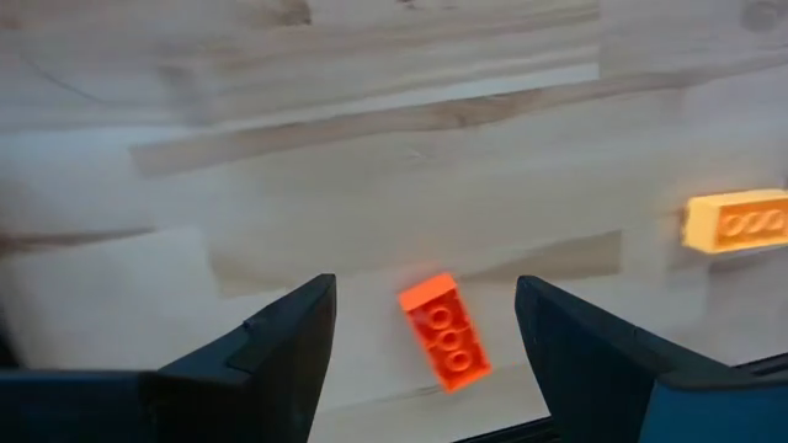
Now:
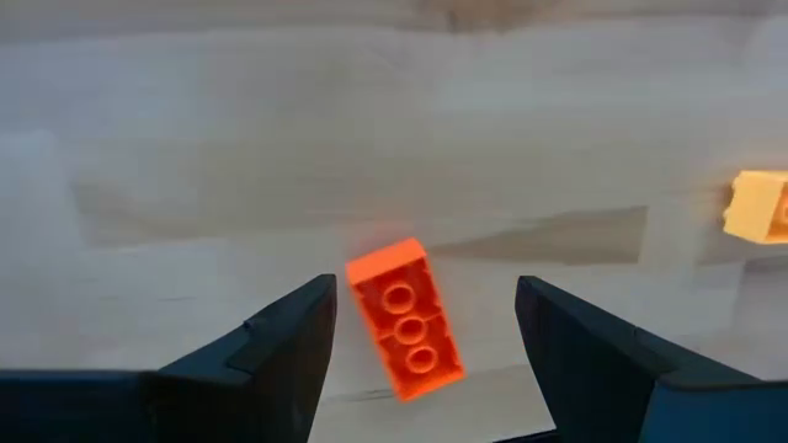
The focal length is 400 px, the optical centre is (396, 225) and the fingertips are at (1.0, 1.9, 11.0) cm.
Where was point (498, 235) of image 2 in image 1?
[508, 264]
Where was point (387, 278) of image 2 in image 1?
[430, 304]
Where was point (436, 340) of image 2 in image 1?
[468, 346]
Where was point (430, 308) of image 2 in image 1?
[461, 323]
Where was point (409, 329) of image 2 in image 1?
[448, 339]
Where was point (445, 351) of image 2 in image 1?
[475, 353]
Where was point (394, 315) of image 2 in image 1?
[437, 330]
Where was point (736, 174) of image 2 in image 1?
[686, 200]
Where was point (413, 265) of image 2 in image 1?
[448, 293]
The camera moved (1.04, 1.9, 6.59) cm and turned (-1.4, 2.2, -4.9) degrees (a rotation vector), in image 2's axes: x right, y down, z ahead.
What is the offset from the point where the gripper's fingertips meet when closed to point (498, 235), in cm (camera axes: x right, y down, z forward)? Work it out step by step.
Same point in image 1: (508, 264)
Lens distortion: small
Without the rotation = (508, 264) rotated by (1.4, -2.2, 4.9) degrees = (488, 262)
Shift in y = 262 - 235 = 27 px
Pixels from centre = 262 - 225 = 37 px
Depth = (focal length * move down - pixels from centre * move ahead) / shift = (400 * 1.9 - 37 * 6.59) / 27 = (760 - 243.83) / 27 = 516.17 / 27 = 19.1 cm
Right of the camera = (x - centre x) * depth / focal length = (498 - 396) * 19.1 / 400 = 4.9 cm
Down from the camera = (y - centre y) * depth / focal length = (235 - 225) * 19.1 / 400 = 0.5 cm
From the fingertips = (right, down, depth) - fingertips = (4.9, 0.5, 19.1) - (1.0, 1.9, 11.0) = (3.9, -1.4, 8.1) cm
Is that point where the fingertips would close? no
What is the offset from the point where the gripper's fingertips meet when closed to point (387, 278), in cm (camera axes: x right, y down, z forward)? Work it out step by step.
Same point in image 1: (430, 304)
Lens distortion: small
Without the rotation = (430, 304) rotated by (1.4, -2.2, 4.9) degrees = (408, 296)
Shift in x = 408 - 387 = 21 px
Pixels from centre = 408 - 396 = 12 px
Depth = (focal length * move right - pixels from centre * move ahead) / shift = (400 * 1.04 - 12 * 6.59) / 21 = (416 - 79.08) / 21 = 336.92 / 21 = 16.0 cm
Right of the camera = (x - centre x) * depth / focal length = (387 - 396) * 16.0 / 400 = -0.4 cm
Down from the camera = (y - centre y) * depth / focal length = (278 - 225) * 16.0 / 400 = 2.1 cm
From the fingertips = (right, down, depth) - fingertips = (-0.4, 2.1, 16.0) - (1.0, 1.9, 11.0) = (-1.4, 0.2, 5.0) cm
Is that point where the fingertips would close? no
